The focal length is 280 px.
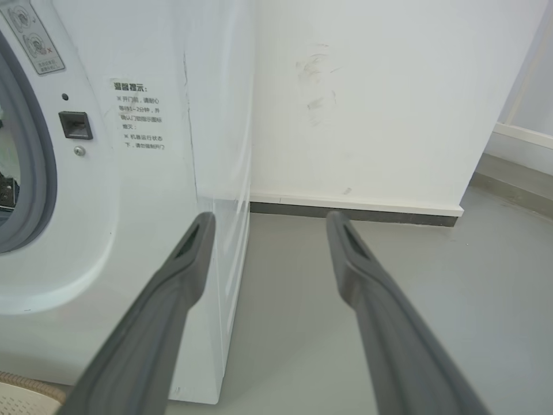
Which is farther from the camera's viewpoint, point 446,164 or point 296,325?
point 446,164

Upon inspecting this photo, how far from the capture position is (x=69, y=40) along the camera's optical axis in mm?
190

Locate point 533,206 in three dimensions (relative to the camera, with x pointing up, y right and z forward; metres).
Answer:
(0.006, 1.029, 1.138)

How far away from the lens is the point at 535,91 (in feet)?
3.832

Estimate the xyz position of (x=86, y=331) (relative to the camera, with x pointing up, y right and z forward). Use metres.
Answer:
(-0.164, -0.251, 0.362)

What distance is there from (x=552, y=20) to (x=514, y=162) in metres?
0.599

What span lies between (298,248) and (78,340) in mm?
587

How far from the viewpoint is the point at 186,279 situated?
8.3 cm

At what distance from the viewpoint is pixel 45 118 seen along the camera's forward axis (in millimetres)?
225

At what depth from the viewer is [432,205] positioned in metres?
0.949

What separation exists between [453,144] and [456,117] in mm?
79

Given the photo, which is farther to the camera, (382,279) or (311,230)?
(311,230)

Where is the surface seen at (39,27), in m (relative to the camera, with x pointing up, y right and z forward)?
(0.128, -0.168, 0.187)

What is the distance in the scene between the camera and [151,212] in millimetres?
249

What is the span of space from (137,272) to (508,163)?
1666 millimetres

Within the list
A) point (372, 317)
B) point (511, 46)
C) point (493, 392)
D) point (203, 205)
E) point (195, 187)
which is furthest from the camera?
point (511, 46)

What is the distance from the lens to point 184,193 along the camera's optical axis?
0.238 m

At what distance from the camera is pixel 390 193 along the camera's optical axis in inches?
36.72

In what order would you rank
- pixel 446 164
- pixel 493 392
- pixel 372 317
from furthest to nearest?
pixel 446 164, pixel 493 392, pixel 372 317

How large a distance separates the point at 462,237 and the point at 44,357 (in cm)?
110.9

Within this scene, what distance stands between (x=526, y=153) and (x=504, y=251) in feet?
2.370

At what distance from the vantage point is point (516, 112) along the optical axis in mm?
1243

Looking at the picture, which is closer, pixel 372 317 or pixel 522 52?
pixel 372 317
